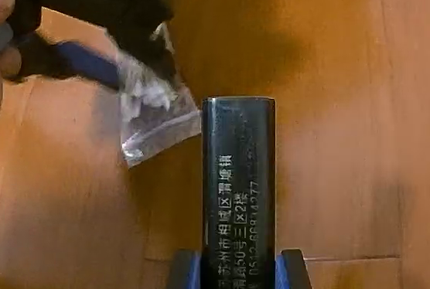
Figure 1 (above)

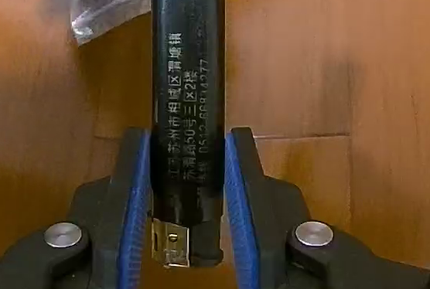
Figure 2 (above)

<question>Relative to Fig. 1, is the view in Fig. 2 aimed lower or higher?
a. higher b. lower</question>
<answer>b</answer>
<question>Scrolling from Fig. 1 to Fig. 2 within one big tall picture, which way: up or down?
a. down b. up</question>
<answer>a</answer>
